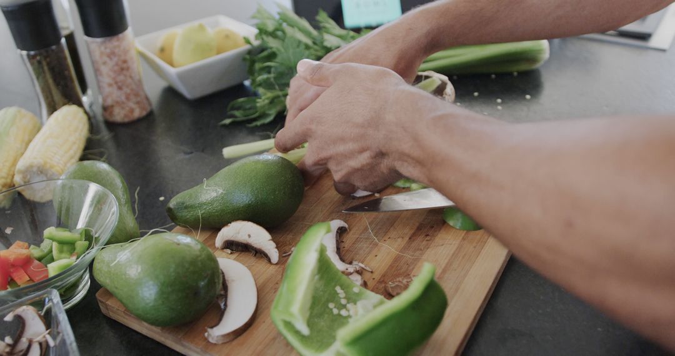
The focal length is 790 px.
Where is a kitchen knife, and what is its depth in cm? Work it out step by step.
Location: (404, 202)
Edges: (342, 211), (452, 202)
Size in the image = sqrt((452 - 342)^2 + (211 - 202)^2) = 110 px
Physical size: about 10.7 cm
Distance = focal length * physical size / size in the image = 790 * 10.7 / 110 = 76.8 cm
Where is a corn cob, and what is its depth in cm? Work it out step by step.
Location: (52, 151)
Edges: (23, 194), (81, 108)
Size in the image = sqrt((81 - 23)^2 + (194 - 108)^2) = 104 px
Physical size: about 11.3 cm
Distance = focal length * physical size / size in the image = 790 * 11.3 / 104 = 85.8 cm
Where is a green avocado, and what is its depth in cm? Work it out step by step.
Location: (242, 194)
Edges: (167, 212), (302, 180)
Size in the image = sqrt((302 - 167)^2 + (212 - 180)^2) = 139 px
Physical size: about 13.2 cm
Distance = focal length * physical size / size in the image = 790 * 13.2 / 139 = 75.0 cm
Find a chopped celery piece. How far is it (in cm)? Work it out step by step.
Location: (488, 59)
Edges: (420, 65), (549, 53)
Size in the image = sqrt((549 - 420)^2 + (65 - 53)^2) = 130 px
Physical size: about 16.7 cm
Distance = focal length * physical size / size in the image = 790 * 16.7 / 130 = 101.5 cm
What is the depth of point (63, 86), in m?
0.945
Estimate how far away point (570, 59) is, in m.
1.090
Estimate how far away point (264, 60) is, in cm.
99.2
